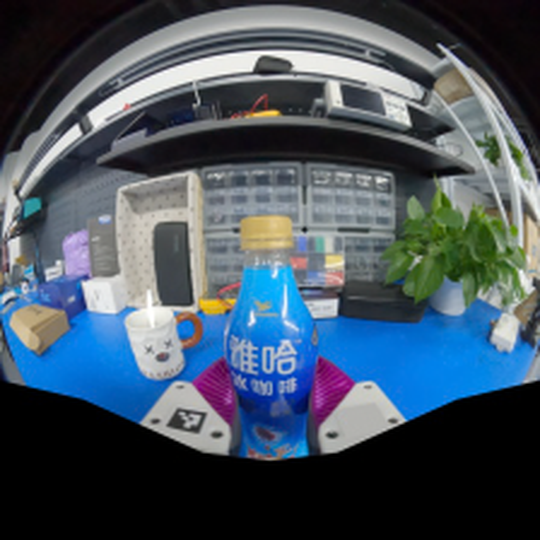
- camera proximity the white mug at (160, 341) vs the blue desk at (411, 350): The white mug.
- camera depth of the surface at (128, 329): 230 mm.
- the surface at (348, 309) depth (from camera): 459 mm.
